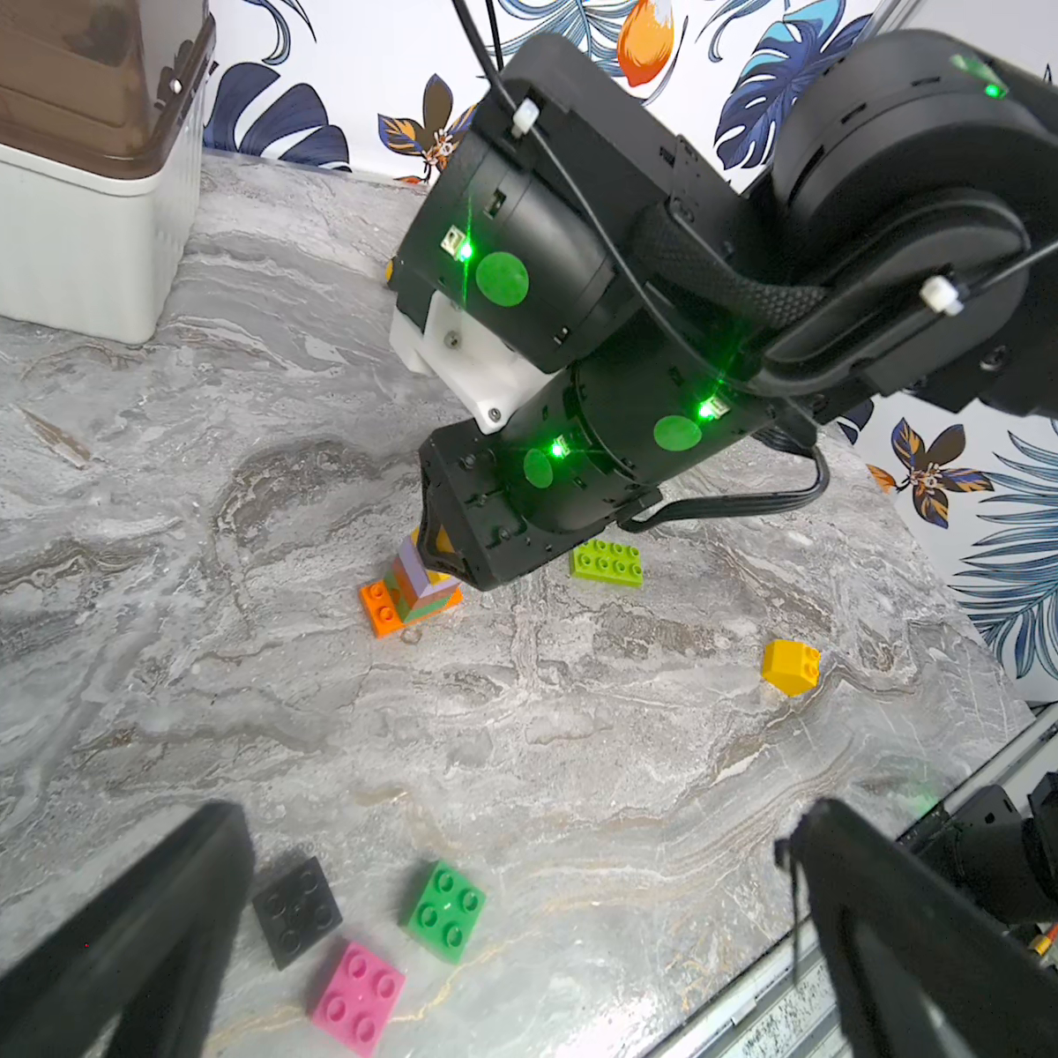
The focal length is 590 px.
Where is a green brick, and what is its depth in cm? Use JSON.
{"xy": [449, 905], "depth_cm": 30.8}
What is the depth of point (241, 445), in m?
0.406
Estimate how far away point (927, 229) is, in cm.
14.3
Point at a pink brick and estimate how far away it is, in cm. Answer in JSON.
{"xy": [355, 1008], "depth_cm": 27.4}
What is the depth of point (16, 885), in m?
0.259
